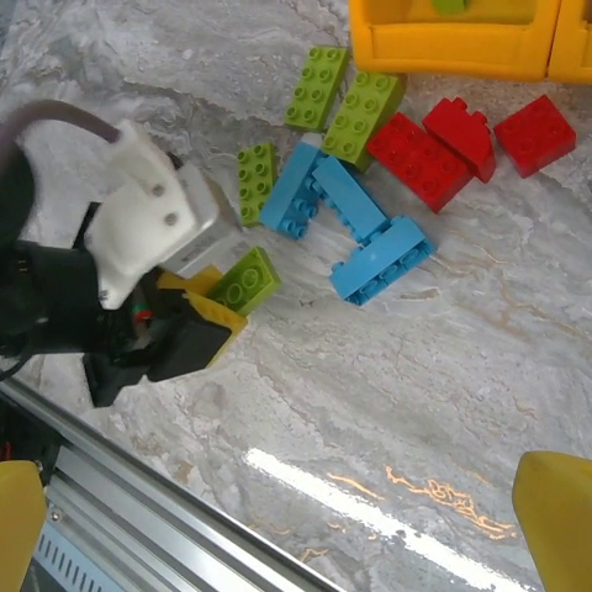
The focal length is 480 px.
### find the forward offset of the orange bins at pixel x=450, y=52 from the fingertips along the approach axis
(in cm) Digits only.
25.0

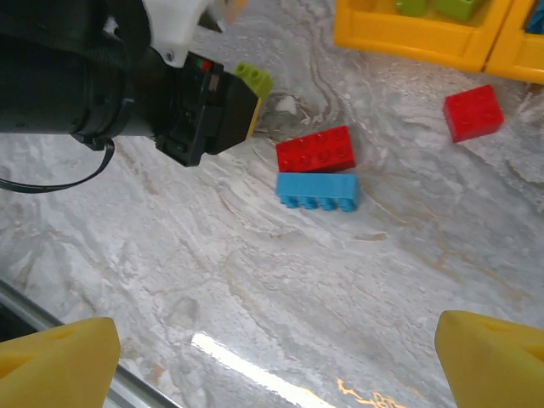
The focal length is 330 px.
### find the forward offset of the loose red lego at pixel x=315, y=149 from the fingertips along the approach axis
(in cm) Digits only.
20.2

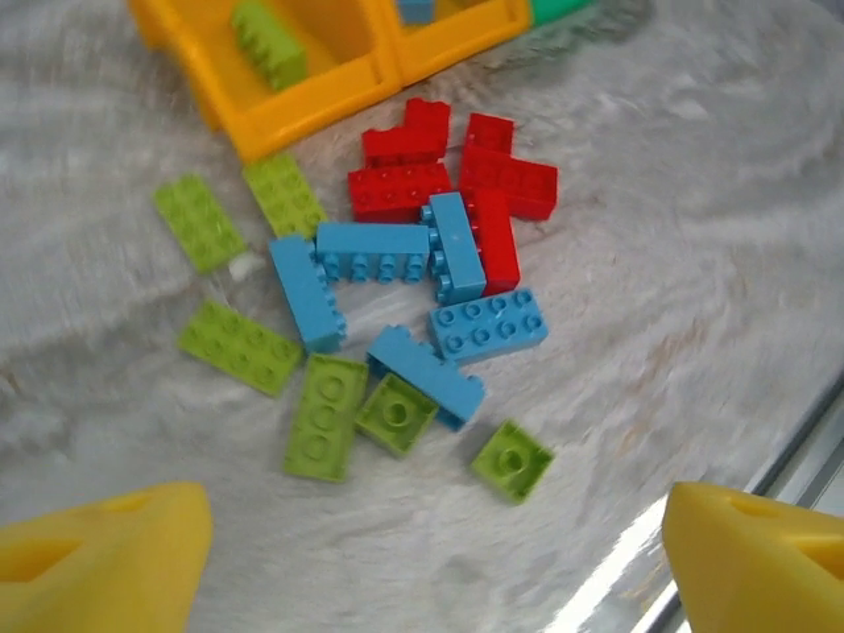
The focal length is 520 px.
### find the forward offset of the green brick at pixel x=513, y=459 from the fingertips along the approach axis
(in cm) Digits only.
14.3

